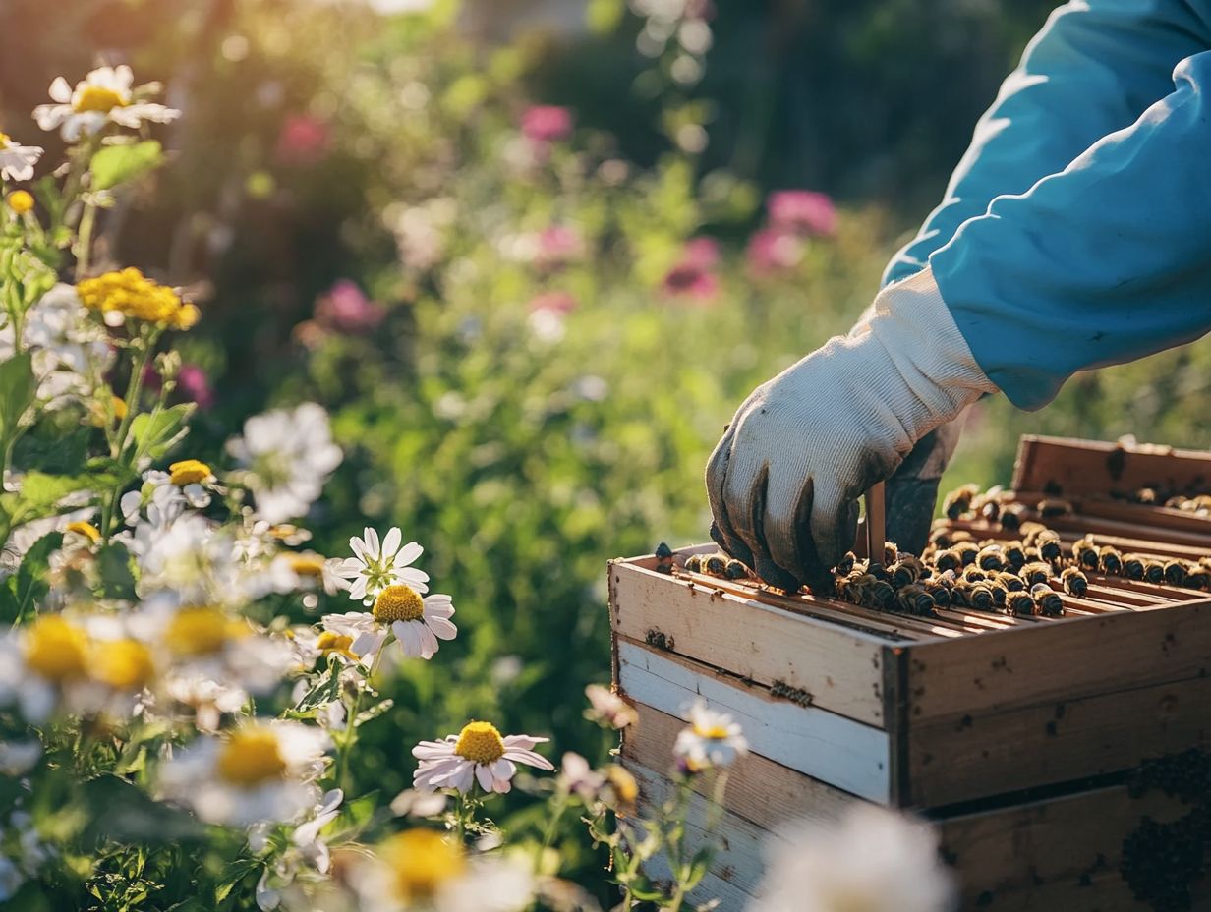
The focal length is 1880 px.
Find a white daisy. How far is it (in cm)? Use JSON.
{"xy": [249, 772], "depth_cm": 73.0}
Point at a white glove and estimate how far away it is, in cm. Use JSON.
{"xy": [836, 432], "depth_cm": 98.6}
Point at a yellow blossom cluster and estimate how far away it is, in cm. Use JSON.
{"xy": [137, 300], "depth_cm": 96.9}
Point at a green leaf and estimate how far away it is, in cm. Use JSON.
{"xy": [124, 163], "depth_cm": 98.9}
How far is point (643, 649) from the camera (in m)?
1.036
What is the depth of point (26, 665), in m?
0.722
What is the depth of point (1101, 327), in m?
1.001
